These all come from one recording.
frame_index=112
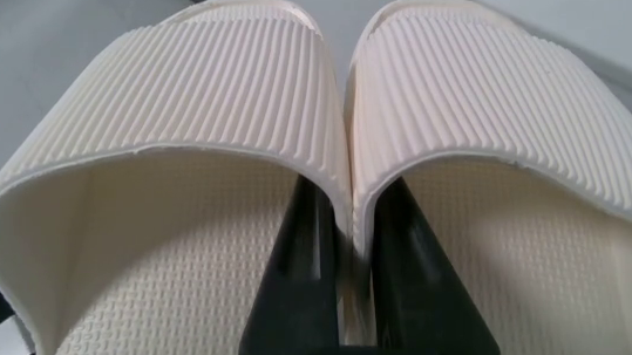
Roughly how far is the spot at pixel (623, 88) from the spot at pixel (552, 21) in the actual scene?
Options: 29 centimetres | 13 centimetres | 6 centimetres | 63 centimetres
6 centimetres
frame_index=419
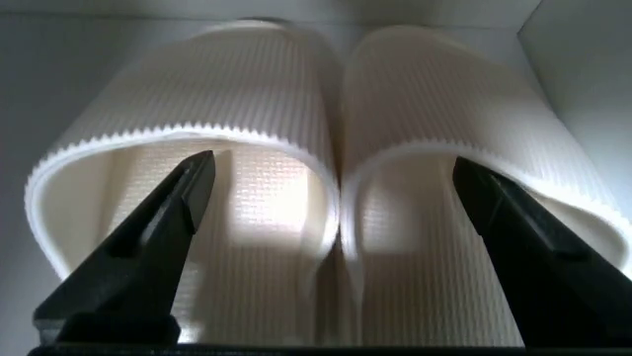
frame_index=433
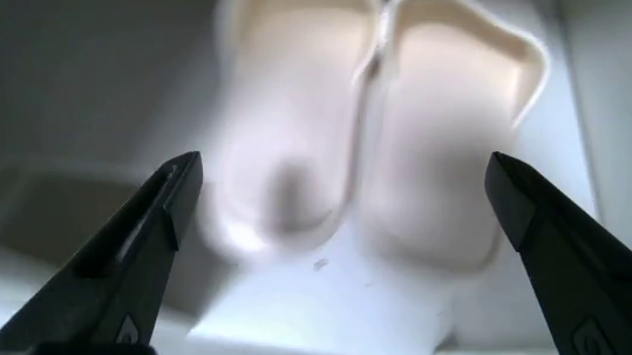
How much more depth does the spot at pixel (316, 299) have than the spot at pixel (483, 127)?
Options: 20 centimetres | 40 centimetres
20 centimetres
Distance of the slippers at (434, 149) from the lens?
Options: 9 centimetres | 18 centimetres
18 centimetres
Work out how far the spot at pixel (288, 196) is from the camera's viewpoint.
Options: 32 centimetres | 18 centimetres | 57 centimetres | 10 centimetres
18 centimetres
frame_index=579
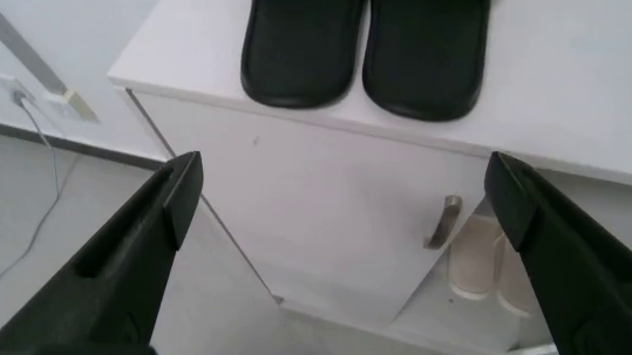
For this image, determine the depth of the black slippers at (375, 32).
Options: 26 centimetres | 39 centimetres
26 centimetres
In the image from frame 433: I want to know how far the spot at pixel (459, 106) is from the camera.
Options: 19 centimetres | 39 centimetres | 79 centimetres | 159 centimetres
19 centimetres
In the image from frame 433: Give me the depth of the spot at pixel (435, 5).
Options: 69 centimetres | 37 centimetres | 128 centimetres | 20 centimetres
20 centimetres
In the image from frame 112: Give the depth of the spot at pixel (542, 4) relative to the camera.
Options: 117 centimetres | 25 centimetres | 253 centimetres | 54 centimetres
25 centimetres
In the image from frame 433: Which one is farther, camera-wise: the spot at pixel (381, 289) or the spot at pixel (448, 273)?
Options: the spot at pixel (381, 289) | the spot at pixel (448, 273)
the spot at pixel (381, 289)
